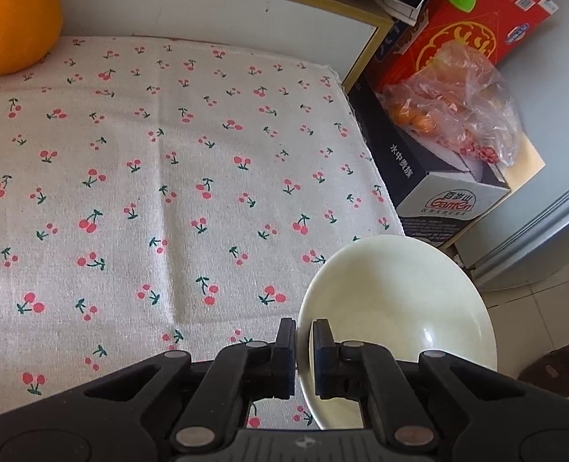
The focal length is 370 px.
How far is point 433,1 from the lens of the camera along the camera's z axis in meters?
0.484

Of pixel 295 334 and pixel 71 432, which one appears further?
pixel 295 334

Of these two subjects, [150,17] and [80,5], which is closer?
[80,5]

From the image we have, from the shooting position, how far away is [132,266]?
0.214m

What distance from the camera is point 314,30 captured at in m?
0.412

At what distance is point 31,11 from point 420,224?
687 mm

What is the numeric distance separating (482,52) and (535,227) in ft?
1.173

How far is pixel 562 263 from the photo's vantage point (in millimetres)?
856

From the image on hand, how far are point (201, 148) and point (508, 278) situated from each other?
0.750 meters

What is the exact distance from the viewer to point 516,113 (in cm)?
55.7

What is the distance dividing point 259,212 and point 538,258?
0.717 metres

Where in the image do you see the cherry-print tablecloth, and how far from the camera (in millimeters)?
(132, 201), 237 millimeters

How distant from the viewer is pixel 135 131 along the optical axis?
271mm

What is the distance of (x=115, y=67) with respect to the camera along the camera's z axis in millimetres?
302

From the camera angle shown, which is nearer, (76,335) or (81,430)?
(81,430)

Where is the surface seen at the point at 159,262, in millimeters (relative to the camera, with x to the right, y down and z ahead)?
(-78, 19, 222)

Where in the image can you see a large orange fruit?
(15, 28)

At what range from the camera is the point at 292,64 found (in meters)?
0.405

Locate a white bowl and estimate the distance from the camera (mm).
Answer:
[399,301], 189 mm

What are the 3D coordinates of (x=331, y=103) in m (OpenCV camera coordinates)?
(0.050, -0.138, 0.382)
